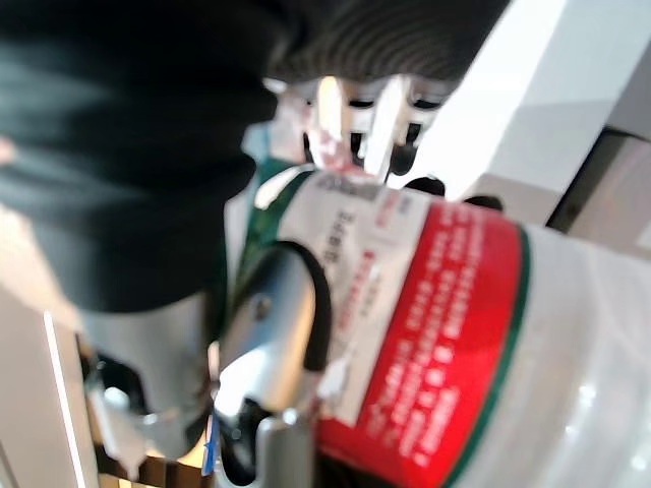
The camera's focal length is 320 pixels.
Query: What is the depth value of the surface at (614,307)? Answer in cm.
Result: 5.0cm.
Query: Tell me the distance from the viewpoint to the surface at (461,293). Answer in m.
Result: 0.050m.
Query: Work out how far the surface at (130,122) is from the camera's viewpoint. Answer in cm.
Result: 4.1cm.
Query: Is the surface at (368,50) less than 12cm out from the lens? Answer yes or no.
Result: Yes.
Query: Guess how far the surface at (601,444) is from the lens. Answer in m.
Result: 0.046m.
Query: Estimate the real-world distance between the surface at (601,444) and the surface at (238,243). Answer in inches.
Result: 2.5in.
